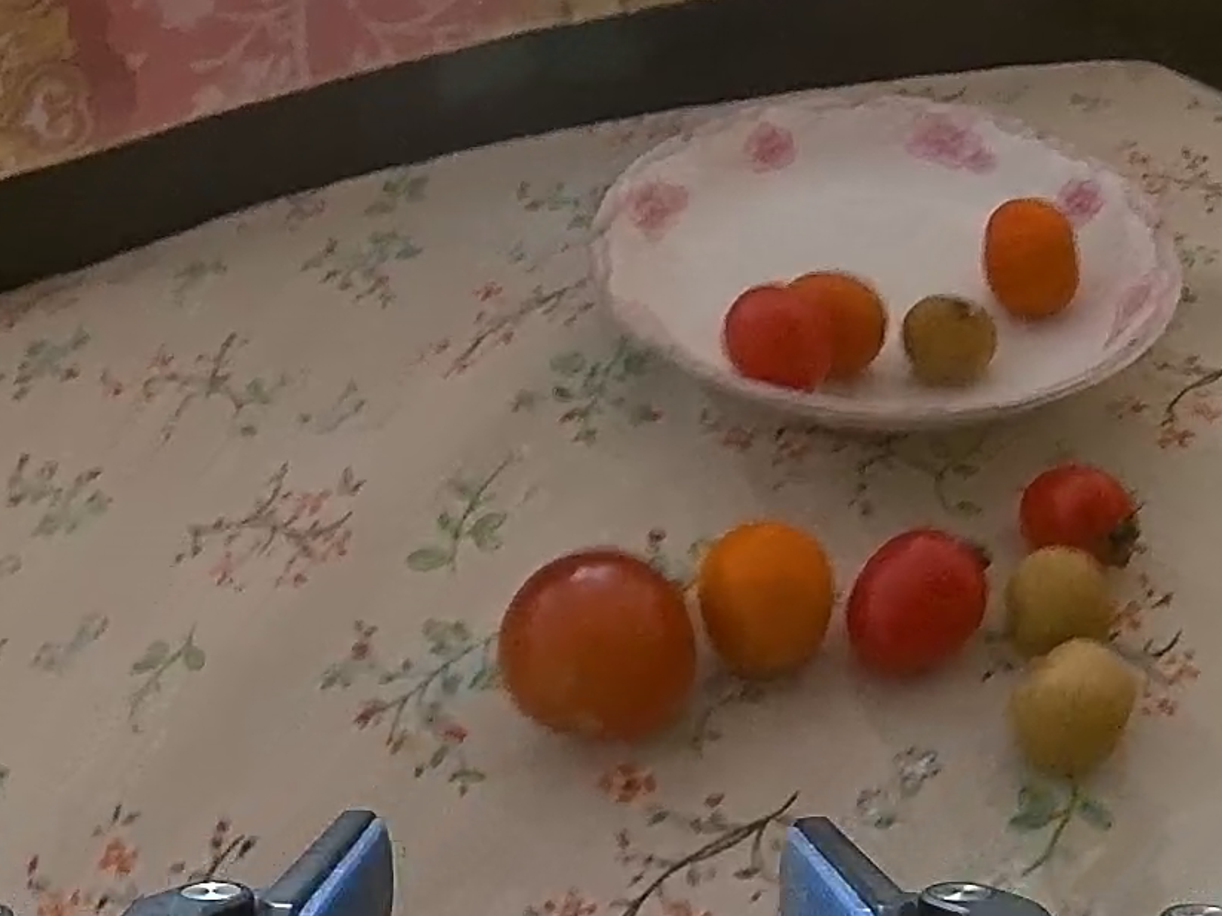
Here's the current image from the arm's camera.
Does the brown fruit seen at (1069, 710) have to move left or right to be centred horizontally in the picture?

left

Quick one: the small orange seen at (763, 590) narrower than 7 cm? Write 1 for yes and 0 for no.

1

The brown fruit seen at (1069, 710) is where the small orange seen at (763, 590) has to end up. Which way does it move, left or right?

right

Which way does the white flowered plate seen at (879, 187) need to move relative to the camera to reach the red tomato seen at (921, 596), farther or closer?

closer

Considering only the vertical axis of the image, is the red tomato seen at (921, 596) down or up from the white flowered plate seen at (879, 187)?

down

